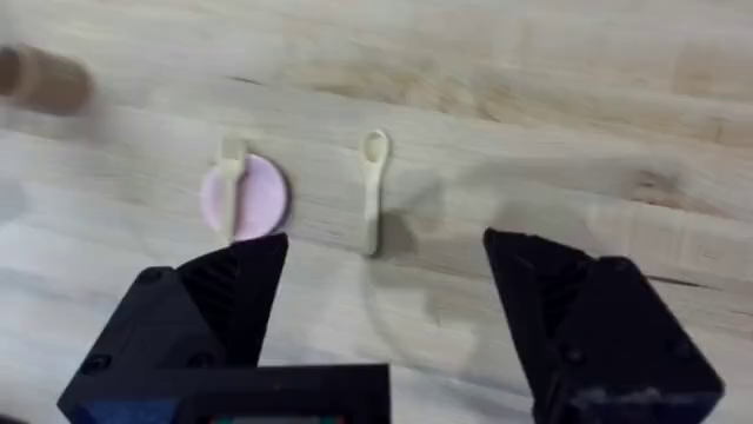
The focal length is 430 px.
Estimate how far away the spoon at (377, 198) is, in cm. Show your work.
True size ≈ 11.1 cm
Opposite edges: (377, 130), (377, 254)
Size in pixels = 254 - 130 = 124 px
Depth = focal length · true size / size in pixels = 430 · 11.1 / 124 = 38.5 cm
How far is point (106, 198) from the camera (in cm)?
42.3
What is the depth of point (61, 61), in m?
0.41
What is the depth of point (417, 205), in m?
0.38
